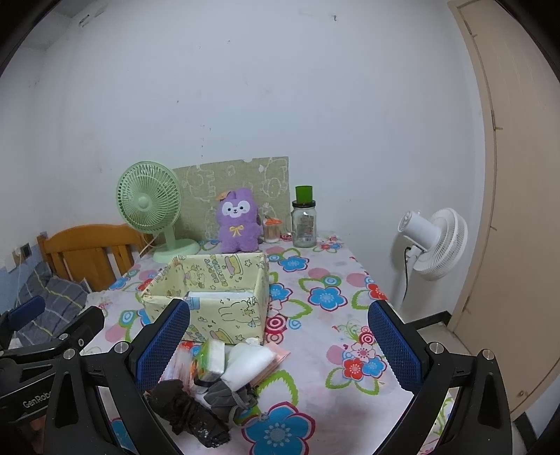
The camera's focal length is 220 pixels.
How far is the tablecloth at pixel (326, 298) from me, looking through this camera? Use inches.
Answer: Roughly 16.7 inches
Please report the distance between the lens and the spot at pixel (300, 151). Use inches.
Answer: Roughly 27.7 inches
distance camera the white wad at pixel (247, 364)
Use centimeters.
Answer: Roughly 21.6 centimeters
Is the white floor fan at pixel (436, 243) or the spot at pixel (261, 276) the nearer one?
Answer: The spot at pixel (261, 276)
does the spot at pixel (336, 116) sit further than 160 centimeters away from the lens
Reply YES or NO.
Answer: NO
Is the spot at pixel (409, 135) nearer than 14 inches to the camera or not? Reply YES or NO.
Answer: NO
